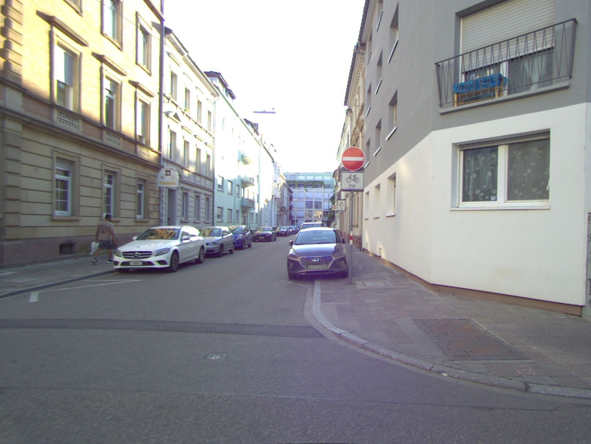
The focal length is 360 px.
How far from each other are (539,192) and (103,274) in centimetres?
1139

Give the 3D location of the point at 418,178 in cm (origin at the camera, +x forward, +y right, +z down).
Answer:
(849, 294, -99)

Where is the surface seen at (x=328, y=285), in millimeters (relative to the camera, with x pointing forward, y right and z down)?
(9246, 857, 1548)

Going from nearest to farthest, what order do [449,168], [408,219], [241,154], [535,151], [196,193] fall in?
[535,151] < [449,168] < [408,219] < [196,193] < [241,154]

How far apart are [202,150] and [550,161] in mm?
27124

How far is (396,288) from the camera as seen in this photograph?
800cm

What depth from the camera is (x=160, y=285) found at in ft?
29.0

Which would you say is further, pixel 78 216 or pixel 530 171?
pixel 78 216

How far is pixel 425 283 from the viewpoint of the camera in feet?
26.8

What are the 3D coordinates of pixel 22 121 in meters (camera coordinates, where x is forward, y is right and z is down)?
(11.99, -8.50, -3.02)

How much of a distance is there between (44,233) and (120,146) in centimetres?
602

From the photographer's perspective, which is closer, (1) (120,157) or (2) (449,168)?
(2) (449,168)

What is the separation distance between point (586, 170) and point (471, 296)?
2877mm

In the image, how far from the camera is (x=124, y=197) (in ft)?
59.7

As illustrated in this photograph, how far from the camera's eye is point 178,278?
9930 millimetres

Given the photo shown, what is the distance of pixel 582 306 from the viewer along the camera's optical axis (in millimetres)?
5607

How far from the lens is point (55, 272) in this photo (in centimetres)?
1066

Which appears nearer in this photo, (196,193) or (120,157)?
(120,157)

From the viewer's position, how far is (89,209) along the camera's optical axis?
15.5 meters

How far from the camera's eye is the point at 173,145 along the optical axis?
23733mm

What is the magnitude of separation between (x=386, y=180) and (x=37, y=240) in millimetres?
12036

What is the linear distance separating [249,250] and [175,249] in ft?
26.4

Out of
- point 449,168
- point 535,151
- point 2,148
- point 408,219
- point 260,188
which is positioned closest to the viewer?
point 535,151
